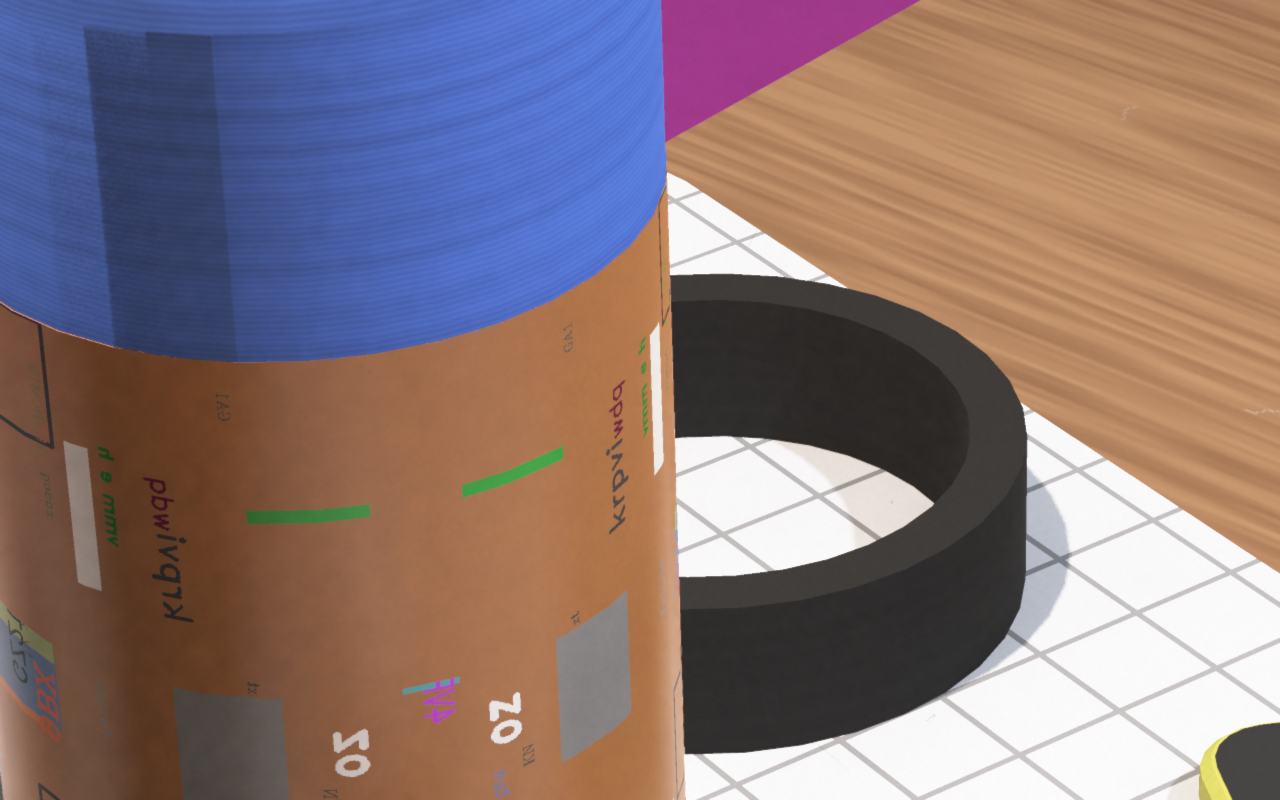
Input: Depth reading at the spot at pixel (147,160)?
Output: 475 mm
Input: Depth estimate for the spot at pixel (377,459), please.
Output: 491 mm
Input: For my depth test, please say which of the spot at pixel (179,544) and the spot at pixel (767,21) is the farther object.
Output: The spot at pixel (767,21)
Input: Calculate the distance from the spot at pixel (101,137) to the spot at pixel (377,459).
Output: 43 mm
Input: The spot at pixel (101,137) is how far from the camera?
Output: 475 mm
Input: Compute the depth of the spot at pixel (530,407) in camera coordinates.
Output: 497 mm
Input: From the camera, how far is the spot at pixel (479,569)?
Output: 502 mm
